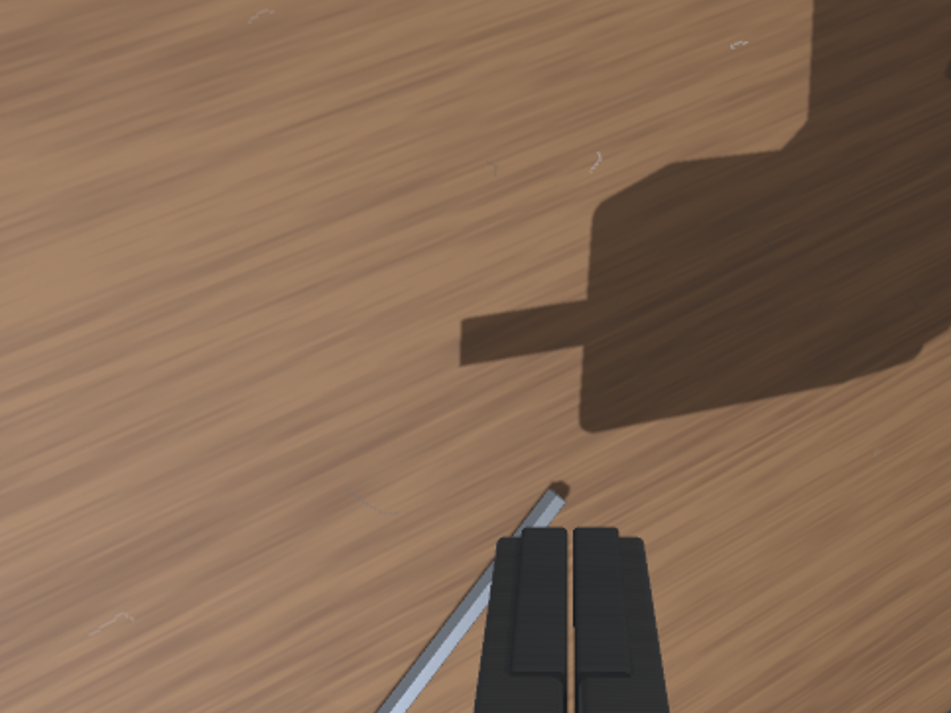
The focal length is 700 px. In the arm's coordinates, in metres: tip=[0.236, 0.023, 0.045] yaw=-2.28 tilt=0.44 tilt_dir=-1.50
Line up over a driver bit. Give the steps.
Driver bit: at (447, 637)
Going straight down, the gripper lands at: (486, 455)
Offset right in the image: about -0.013 m
Offset up in the image: about -0.047 m
Image right, in the arm's axes = (cos(yaw), sin(yaw)) = (cos(-2.28), sin(-2.28)) = (-0.651, -0.759)
Image up, in the arm's axes = (-sin(yaw), cos(yaw)) = (0.759, -0.651)
Move = offset right * image right + offset up * image up = -0.013 * (-0.651, -0.759) + (-0.047) * (0.759, -0.651) = (-0.027, 0.040) m
Goal = tip + move = (0.236, 0.023) + (-0.027, 0.040) = (0.209, 0.063) m
Distance to move = sqrt((-0.027)^2 + 0.040^2) = 0.048 m
Lined up to begin with (within 0.02 m)? 0.048 >= 0.02, so no
